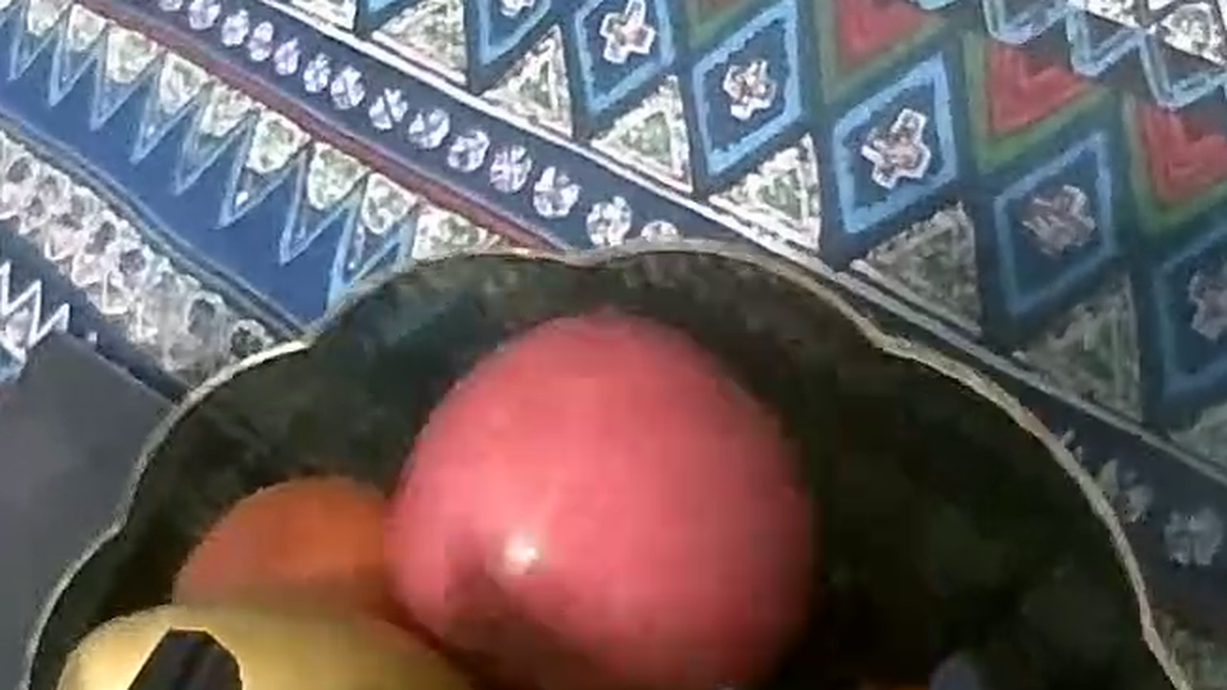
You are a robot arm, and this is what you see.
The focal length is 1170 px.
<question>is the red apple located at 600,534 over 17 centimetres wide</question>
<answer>No</answer>
